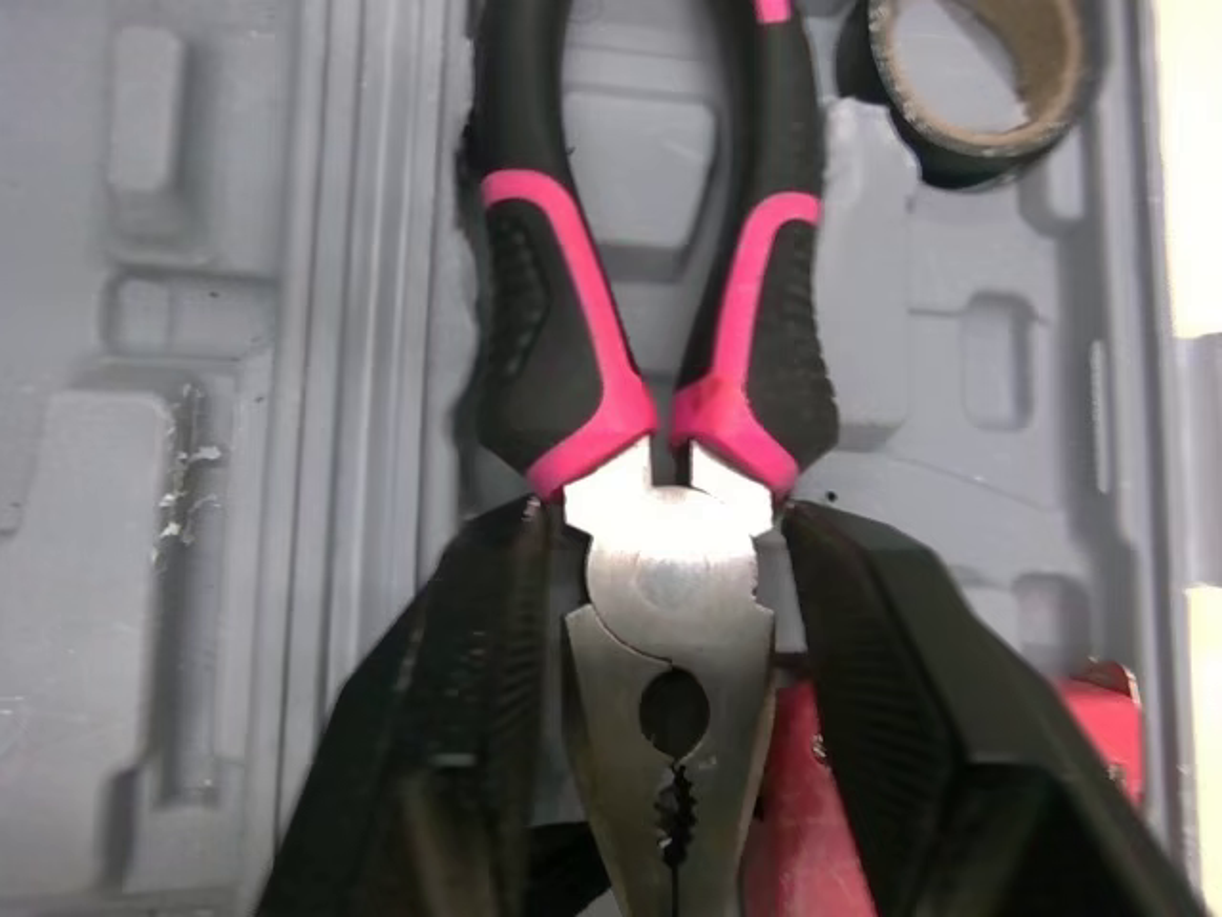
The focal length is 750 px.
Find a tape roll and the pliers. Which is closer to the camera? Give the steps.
Tape roll: pixel (1051, 37), depth ≈ 12.8 cm
Pliers: pixel (669, 648), depth ≈ 8.5 cm
Compare the depths: 8.5 < 12.8
Closer to the camera: pliers
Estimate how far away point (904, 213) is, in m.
0.12
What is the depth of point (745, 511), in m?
0.09
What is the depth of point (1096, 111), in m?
0.12
